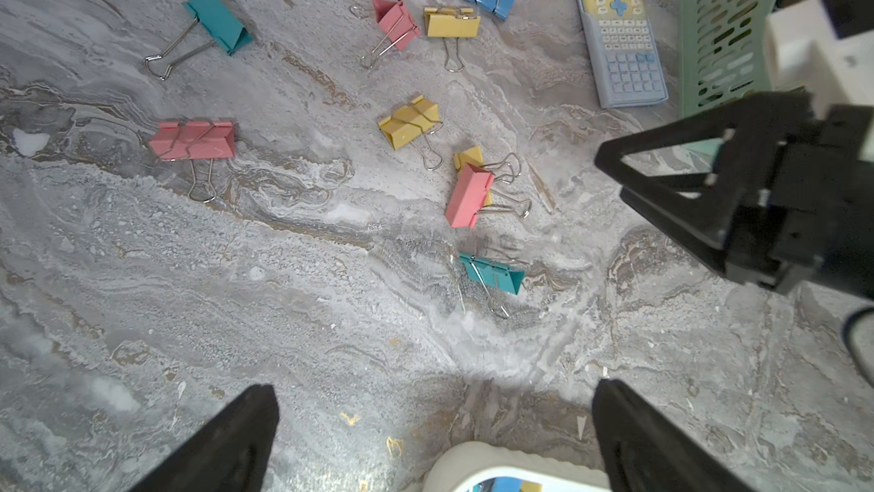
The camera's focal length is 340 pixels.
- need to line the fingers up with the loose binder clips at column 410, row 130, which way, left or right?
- Left
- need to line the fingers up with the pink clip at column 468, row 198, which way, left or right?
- Right
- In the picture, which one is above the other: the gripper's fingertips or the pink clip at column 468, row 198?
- The pink clip at column 468, row 198
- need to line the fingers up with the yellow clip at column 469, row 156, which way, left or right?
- Right
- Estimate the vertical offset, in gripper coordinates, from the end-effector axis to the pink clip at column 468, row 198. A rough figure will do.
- Down: 0.04m
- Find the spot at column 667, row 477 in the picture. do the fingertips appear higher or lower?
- Higher
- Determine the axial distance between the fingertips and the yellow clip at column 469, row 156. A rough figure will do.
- About 0.22m
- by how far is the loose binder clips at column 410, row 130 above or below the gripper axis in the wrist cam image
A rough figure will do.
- Up: 0.01m
